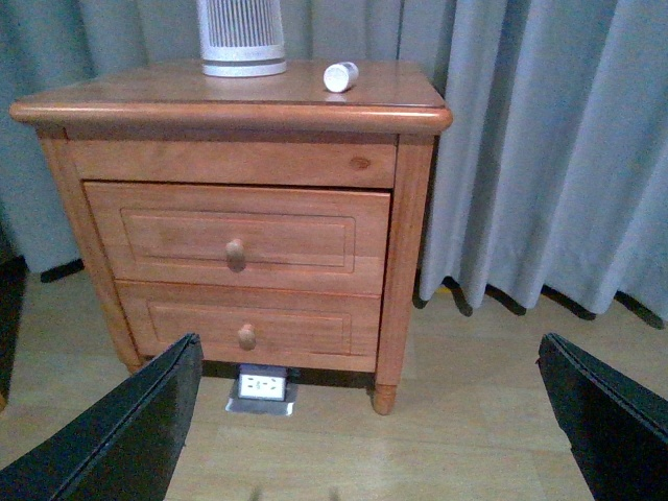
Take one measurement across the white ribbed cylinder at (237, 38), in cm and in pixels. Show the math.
Physical span ~ 11.8 cm
Endpoints: (199, 38), (283, 38)
Apparent span = 283 - 199 = 84 px
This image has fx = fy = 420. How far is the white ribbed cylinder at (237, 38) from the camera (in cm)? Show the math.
Distance = focal length * physical span / apparent span = 420 * 11.8 / 84 = 59.0 cm
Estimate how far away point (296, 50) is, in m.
0.741
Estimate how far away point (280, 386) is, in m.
0.713
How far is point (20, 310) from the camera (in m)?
0.920
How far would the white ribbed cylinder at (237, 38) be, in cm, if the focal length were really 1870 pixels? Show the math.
Distance = focal length * physical span / apparent span = 1870 * 11.8 / 84 = 262.7 cm
